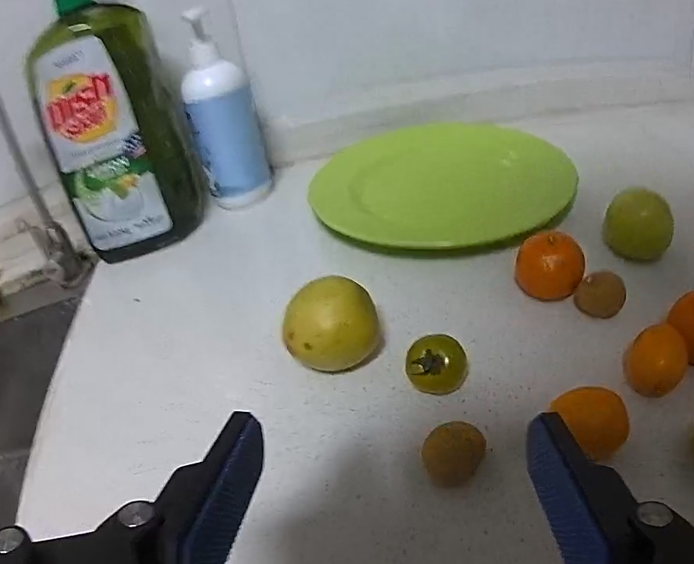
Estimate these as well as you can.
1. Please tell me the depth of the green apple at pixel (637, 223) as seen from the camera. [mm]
264 millimetres
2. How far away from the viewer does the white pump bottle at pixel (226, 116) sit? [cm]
38.5 centimetres
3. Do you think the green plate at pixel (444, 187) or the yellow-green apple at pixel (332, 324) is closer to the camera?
The yellow-green apple
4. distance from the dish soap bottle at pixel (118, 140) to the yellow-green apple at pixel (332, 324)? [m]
0.247 metres
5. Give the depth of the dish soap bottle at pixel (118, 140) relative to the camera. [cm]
34.2 centimetres
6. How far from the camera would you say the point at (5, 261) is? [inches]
18.5 inches
